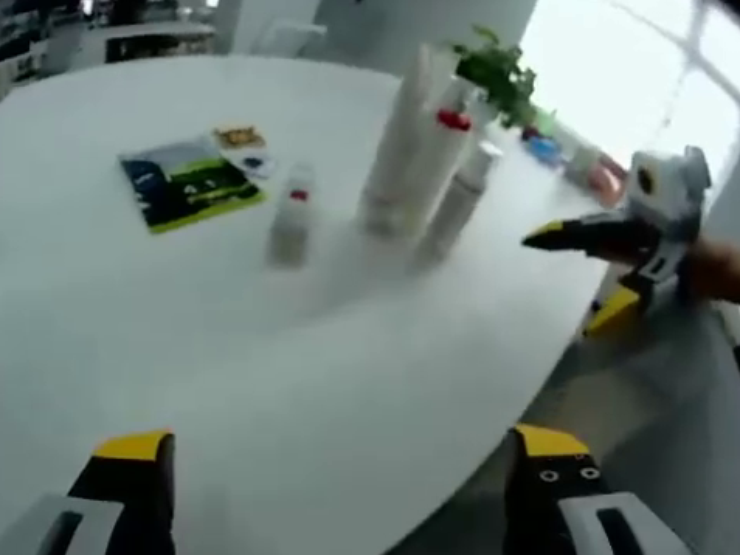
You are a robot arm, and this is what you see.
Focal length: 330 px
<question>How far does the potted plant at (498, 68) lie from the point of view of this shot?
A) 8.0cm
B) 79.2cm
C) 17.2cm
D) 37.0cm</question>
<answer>B</answer>
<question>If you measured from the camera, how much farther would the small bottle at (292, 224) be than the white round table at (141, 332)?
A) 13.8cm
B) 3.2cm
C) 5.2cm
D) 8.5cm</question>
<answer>D</answer>
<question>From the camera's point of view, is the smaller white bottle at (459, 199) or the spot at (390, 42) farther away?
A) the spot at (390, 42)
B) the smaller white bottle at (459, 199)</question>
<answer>A</answer>
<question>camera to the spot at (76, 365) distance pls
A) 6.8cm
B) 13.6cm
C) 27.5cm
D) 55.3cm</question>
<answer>B</answer>
